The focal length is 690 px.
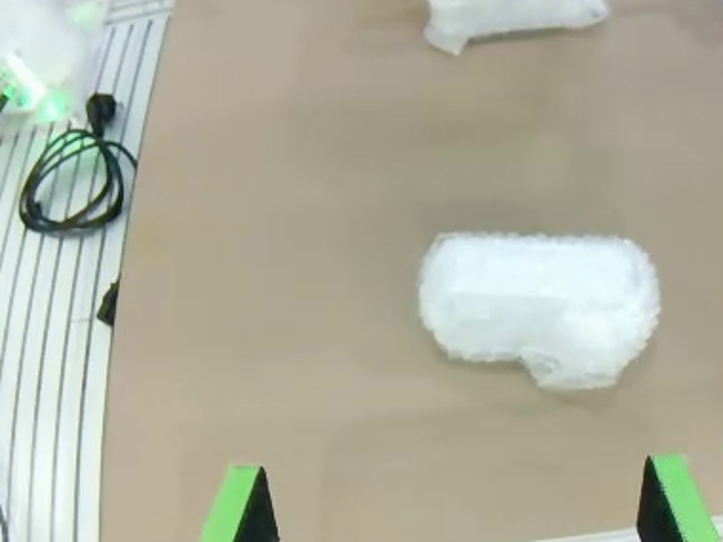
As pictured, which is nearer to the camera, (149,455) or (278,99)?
(149,455)

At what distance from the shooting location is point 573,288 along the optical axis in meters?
0.422

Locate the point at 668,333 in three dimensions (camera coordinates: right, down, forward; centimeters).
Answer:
(22.7, 4.7, 47.9)

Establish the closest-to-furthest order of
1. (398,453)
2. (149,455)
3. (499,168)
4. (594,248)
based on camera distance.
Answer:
(594,248) < (398,453) < (149,455) < (499,168)

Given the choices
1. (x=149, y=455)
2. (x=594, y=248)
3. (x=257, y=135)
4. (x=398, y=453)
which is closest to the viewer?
(x=594, y=248)

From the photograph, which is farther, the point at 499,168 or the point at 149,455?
the point at 499,168

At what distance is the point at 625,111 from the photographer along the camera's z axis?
0.574 meters

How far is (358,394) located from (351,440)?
34mm

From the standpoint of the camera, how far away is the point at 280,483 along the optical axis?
479 millimetres

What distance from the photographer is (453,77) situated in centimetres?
62.0

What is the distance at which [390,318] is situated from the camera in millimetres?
522

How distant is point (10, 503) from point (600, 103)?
0.710 m

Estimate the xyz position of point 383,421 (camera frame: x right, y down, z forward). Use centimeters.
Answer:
(1.4, 10.7, 48.7)

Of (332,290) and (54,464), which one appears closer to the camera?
(332,290)

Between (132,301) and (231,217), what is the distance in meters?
0.111

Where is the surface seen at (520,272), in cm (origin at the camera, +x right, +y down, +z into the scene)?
(10.1, 0.1, 43.3)

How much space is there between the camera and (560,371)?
0.444 meters

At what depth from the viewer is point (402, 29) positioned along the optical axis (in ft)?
2.158

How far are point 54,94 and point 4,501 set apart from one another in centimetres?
53.9

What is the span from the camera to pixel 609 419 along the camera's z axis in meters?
0.459

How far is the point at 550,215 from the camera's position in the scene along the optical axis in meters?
0.539

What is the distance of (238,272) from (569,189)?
0.279 metres

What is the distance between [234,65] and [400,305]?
317 mm
